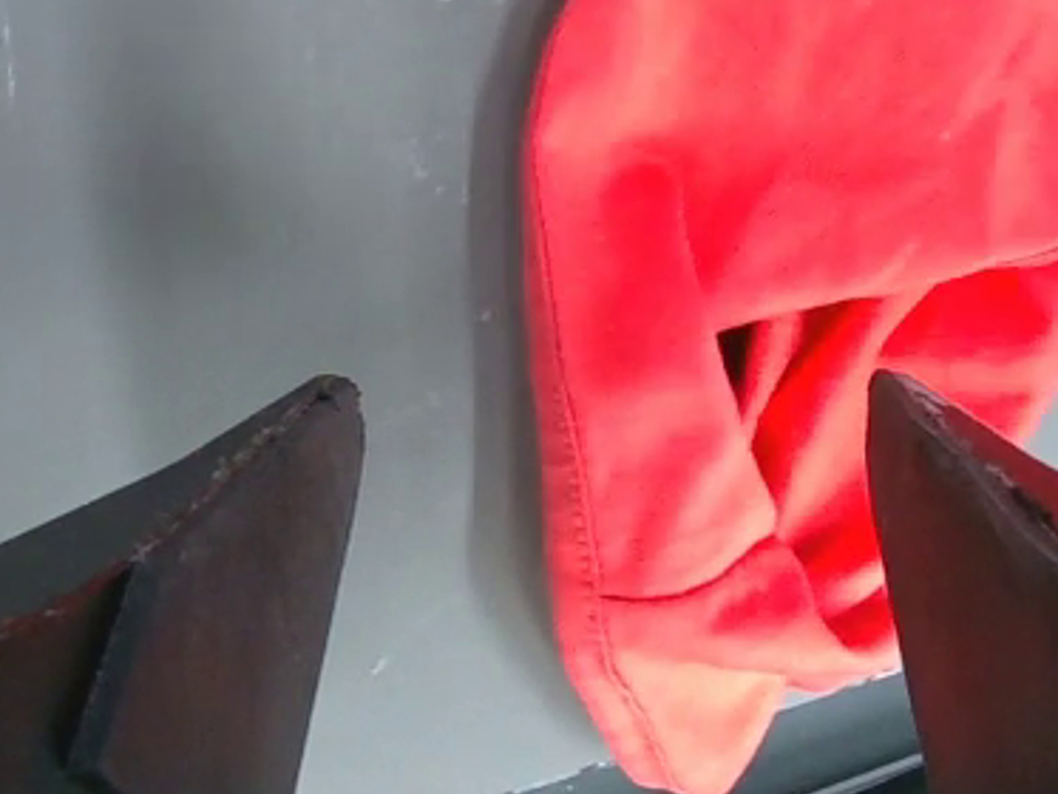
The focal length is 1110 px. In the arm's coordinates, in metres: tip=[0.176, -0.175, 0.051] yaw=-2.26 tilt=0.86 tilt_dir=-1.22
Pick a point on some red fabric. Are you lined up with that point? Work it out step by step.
Red fabric: at (911, 35)
Where the gripper would land if lowered straight down: (515, 353)
Error right in the image: about 0.062 m
Error up in the image: about 0.049 m
Image right, in the arm's axes = (cos(yaw), sin(yaw)) = (cos(-2.26), sin(-2.26)) = (-0.636, -0.772)
Image up, in the arm's axes = (-sin(yaw), cos(yaw)) = (0.772, -0.636)
Move = error right * image right + error up * image up = 0.062 * (-0.636, -0.772) + 0.049 * (0.772, -0.636) = (-0.002, -0.079) m
Target = tip + move = (0.176, -0.175) + (-0.002, -0.079) = (0.174, -0.254) m
Length of the move = sqrt((-0.002)^2 + (-0.079)^2) = 0.079 m
Lined up (within 0.02 m)? 0.079 >= 0.02, so no
